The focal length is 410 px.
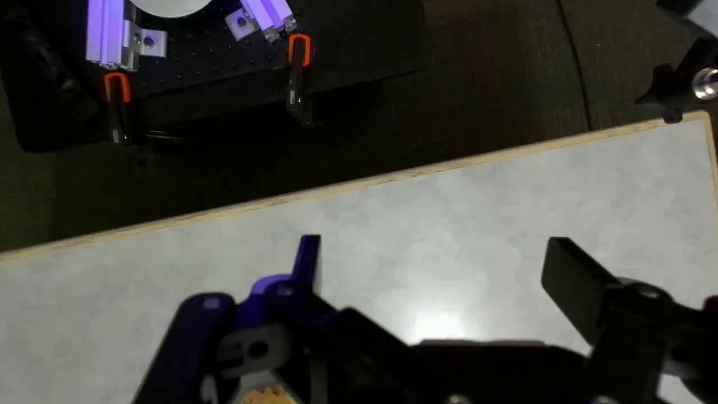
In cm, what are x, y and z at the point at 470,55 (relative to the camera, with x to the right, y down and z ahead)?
(32.8, -44.1, 122.6)

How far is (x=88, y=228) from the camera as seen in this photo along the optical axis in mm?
1278

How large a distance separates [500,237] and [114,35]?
57.2 centimetres

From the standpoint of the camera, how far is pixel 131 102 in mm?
557

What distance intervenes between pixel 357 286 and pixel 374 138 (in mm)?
747

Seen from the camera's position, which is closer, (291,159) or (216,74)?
(216,74)

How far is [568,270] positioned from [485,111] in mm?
1172

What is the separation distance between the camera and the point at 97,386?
1.894 feet

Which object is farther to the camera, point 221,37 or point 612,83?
point 612,83

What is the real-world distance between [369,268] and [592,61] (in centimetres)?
107.8

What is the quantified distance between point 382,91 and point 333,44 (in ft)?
2.052

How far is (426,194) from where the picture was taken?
555mm

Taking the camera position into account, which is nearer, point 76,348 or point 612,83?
point 76,348

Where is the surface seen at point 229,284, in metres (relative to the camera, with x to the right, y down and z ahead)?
(-0.179, 0.110, 0.565)

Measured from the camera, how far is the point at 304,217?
0.557m

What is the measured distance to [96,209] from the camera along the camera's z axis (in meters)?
1.275

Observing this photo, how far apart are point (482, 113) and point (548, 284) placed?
45.57 inches

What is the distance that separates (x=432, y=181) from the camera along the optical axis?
1.815ft

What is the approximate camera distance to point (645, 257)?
560mm

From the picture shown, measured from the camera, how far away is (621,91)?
1228mm

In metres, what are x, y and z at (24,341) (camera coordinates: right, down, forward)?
(-0.464, 0.190, 0.570)
